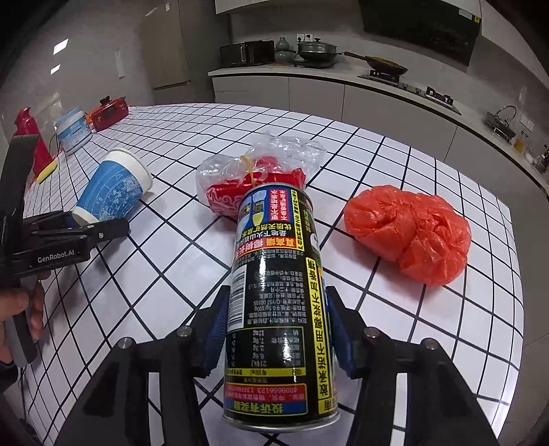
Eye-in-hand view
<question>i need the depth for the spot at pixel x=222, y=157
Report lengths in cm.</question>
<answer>16.6 cm.</answer>
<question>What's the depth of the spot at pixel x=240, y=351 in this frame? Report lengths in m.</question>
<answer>0.077 m.</answer>
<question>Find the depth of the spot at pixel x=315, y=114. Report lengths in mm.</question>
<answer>1347 mm.</answer>
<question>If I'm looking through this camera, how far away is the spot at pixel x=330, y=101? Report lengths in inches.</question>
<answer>47.3 in.</answer>
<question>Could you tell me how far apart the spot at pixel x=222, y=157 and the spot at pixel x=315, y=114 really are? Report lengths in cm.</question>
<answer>148.7 cm.</answer>
